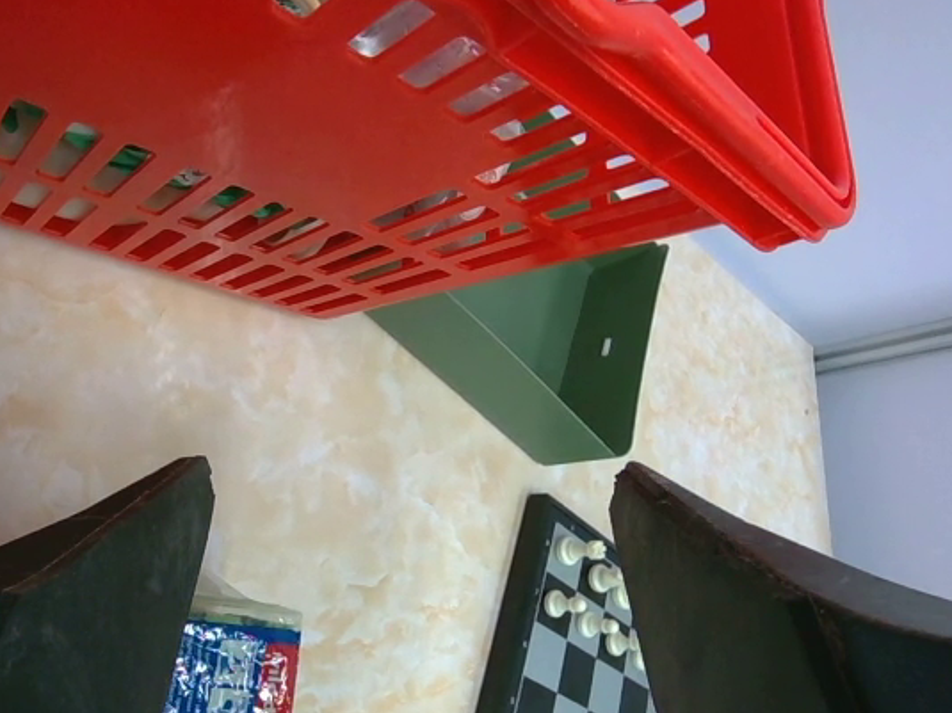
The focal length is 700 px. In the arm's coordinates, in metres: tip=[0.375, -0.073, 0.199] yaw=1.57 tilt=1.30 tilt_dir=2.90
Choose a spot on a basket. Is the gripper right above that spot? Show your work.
Basket: pixel (180, 123)
Where the gripper would land: (112, 549)
Error right in the picture ~ -0.043 m (measured parallel to the ground, though from here the point appears right of the landing spot)
Error up in the picture ~ 0.100 m
Picture right, in the arm's axes = (cos(yaw), sin(yaw)) = (cos(1.57), sin(1.57)) = (0.001, 1.000)
Picture up, in the arm's axes = (-sin(yaw), cos(yaw)) = (-1.000, 0.001)
Move = error right * picture right + error up * picture up = -0.043 * (0.001, 1.000) + 0.100 * (-1.000, 0.001) = (-0.100, -0.043) m
New position = tip + move = (0.375, -0.073) + (-0.100, -0.043) = (0.275, -0.116) m
Distance to move = sqrt((-0.100)**2 + (-0.043)**2) = 0.109 m
Lined up (within 0.02 m)? 0.109 >= 0.02, so no
